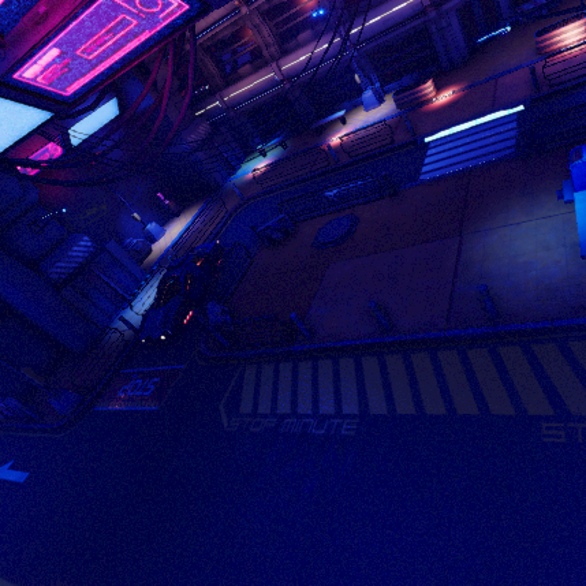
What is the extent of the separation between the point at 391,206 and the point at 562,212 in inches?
256

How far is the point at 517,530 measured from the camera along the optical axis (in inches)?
280

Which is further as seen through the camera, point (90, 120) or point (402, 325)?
point (90, 120)

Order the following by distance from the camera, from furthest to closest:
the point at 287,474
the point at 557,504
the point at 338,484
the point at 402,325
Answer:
1. the point at 402,325
2. the point at 287,474
3. the point at 338,484
4. the point at 557,504

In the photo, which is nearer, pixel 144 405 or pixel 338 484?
pixel 338 484

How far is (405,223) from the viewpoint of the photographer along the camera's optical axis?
601 inches

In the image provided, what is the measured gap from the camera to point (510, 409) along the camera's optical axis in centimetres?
861

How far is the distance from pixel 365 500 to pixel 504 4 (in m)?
26.8

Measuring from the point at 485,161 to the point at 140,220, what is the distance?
2175 centimetres

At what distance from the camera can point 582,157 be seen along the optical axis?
10715 mm

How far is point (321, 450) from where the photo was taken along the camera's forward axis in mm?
10667

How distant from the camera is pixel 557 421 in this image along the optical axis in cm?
790

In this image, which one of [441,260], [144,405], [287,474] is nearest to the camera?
[287,474]

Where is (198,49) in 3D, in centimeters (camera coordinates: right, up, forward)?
(-598, 1595, 2922)

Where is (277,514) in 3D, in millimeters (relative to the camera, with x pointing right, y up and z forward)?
(-270, -4999, 10122)

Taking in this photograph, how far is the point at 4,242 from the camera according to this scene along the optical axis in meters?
22.0

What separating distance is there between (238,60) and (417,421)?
27495 mm

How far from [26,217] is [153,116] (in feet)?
38.3

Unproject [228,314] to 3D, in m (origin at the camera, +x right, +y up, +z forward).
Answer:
(-2.36, -0.83, 17.32)

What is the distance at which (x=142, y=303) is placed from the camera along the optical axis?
21471 mm

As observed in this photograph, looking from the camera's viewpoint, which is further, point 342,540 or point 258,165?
point 258,165

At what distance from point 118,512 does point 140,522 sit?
1.16 metres

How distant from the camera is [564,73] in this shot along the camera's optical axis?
654 inches
